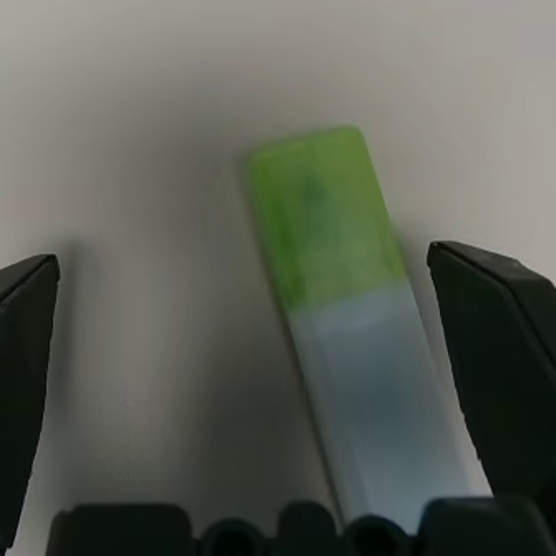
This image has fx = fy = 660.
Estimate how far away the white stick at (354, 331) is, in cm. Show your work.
True size ≈ 2.8 cm
Edge pixels: (293, 350), (419, 312)
Size in pixels = √((419 − 293)² + (350 − 312)²) = 132 px
Distance from the camera = focal length × true size ÷ size in pixels = 660 × 2.8 ÷ 132 = 14.0 cm
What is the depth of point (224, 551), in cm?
6.2
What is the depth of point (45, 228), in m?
0.149
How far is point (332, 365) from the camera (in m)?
0.137
